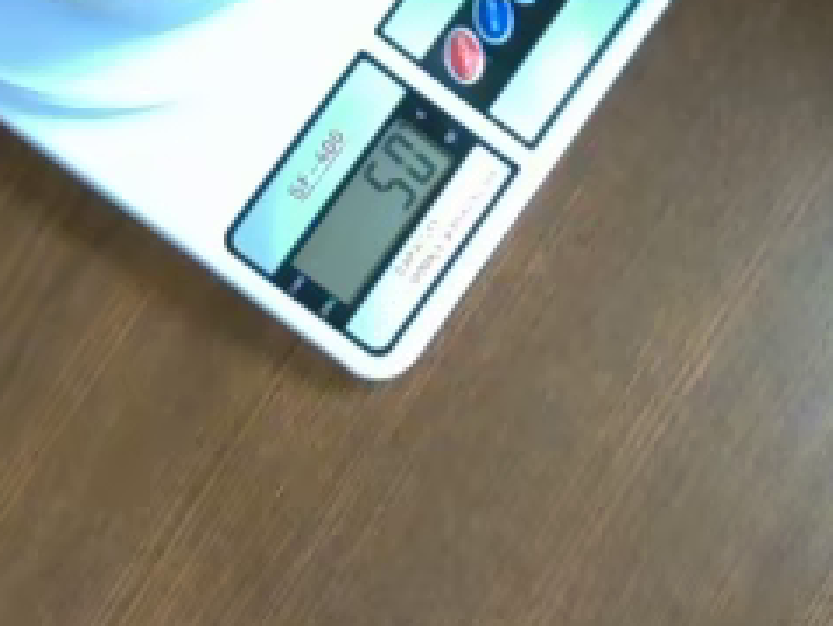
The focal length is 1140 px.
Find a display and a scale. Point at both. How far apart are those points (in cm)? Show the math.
Display: pixel (400, 176), depth ≈ 31.9 cm
Scale: pixel (323, 124), depth ≈ 31.6 cm
Difference in the image plane ≈ 2.6 cm
Depth difference = 31.9 − 31.6 = 0.3 cm
Distance = √(difference in the image plane² + depth difference²) = √(2.6² + 0.3²) = 2.6 cm
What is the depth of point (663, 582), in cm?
32.7
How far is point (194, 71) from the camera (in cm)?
30.1
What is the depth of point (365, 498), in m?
0.329
